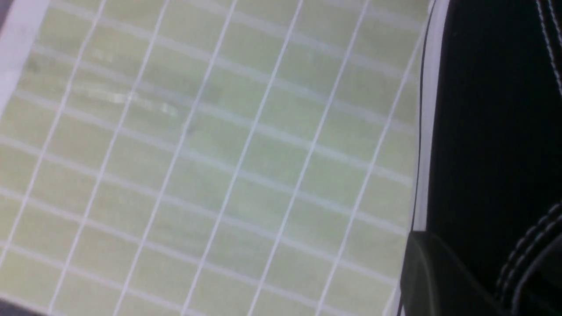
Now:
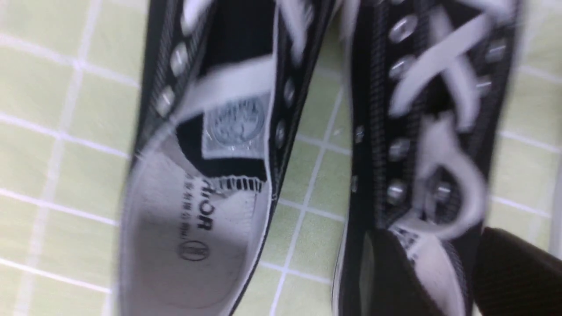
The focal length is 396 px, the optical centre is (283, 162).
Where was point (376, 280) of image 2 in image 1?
on the gripper
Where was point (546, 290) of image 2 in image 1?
on the gripper
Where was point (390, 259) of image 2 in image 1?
on the gripper
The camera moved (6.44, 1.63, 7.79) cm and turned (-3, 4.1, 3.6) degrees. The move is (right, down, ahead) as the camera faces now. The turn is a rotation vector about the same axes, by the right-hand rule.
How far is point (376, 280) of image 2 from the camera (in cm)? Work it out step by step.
Same point in image 1: it moves with the camera, so can't triangulate
Depth by eye ≈ 9.0 cm
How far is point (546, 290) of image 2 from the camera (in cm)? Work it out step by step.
Same point in image 1: it moves with the camera, so can't triangulate
Depth by eye ≈ 8.9 cm
